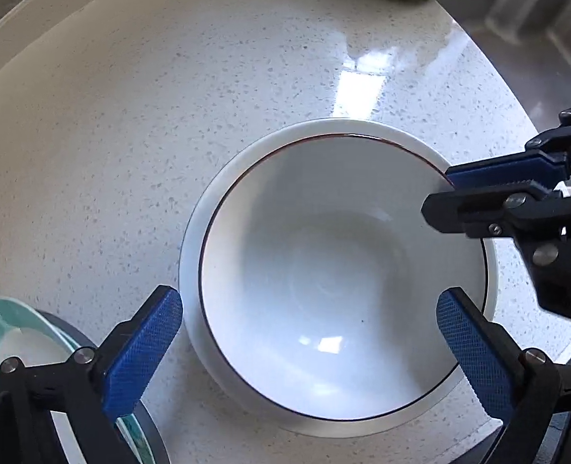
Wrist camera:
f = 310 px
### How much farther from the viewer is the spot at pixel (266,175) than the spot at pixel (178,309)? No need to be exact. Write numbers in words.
three centimetres

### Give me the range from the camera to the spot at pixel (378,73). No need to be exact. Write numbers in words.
twenty-two centimetres

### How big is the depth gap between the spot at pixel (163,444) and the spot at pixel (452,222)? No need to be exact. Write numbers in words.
six centimetres

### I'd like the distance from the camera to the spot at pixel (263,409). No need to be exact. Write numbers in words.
eleven centimetres

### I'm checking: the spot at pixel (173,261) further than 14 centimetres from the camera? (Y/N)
Y

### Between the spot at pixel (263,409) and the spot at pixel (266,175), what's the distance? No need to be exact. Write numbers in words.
ten centimetres

